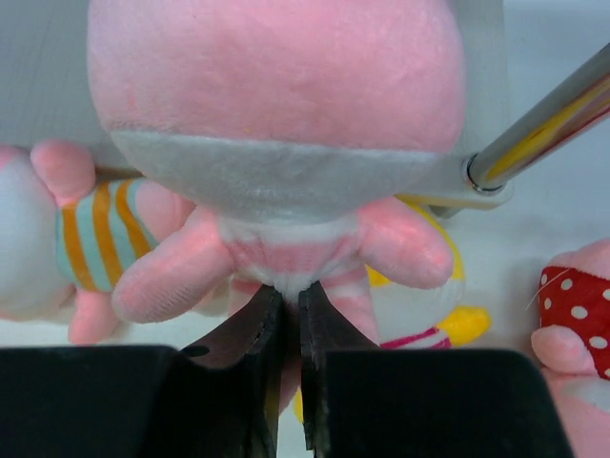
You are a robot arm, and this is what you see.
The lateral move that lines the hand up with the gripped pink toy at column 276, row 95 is 0.2 cm left.
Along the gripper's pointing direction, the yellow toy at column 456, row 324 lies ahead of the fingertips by 2.7 cm.
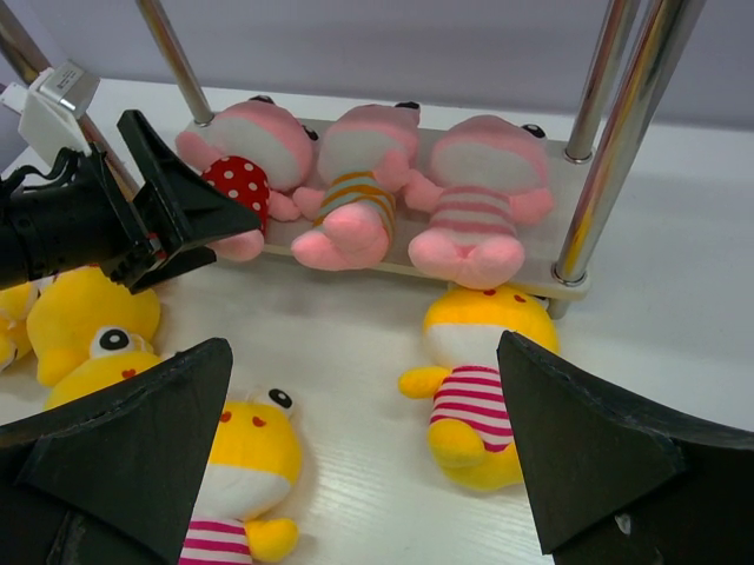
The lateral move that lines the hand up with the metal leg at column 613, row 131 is 14.9 cm right.
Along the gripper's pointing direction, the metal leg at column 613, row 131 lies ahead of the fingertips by 17.3 cm.
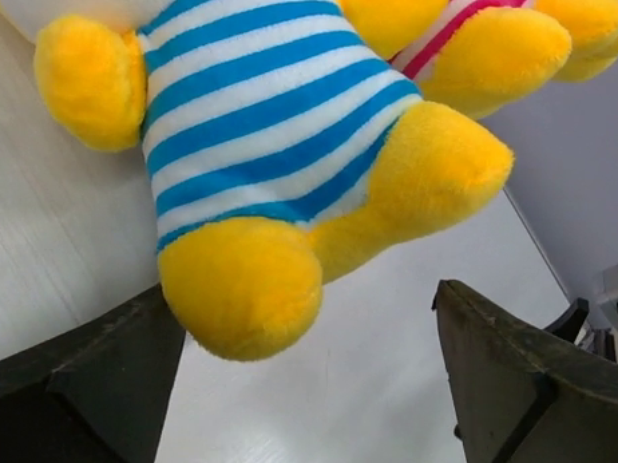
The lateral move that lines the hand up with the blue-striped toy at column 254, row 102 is 1.3 cm left.
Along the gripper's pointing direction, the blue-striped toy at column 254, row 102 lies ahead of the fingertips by 2.4 cm.
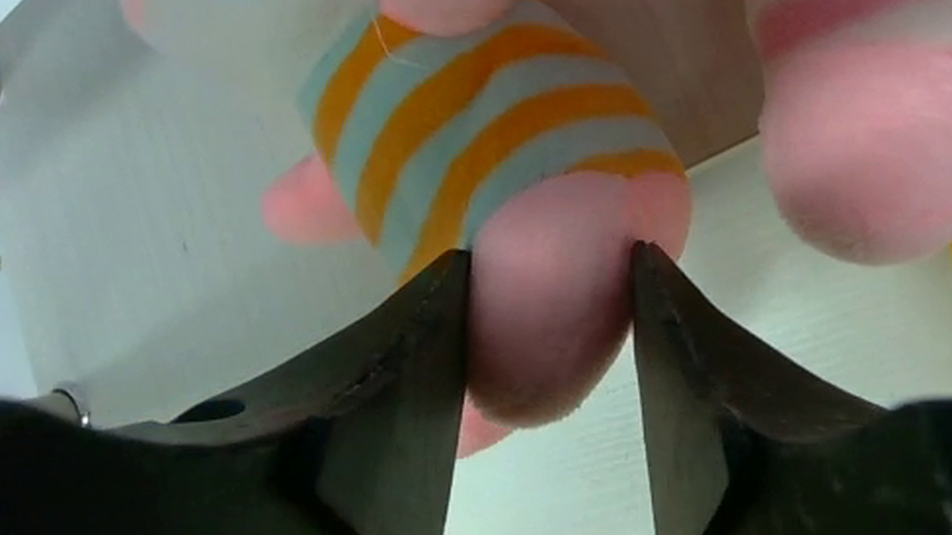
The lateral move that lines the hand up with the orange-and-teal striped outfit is 1.3 cm left.
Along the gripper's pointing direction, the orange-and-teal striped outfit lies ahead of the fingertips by 1.9 cm.
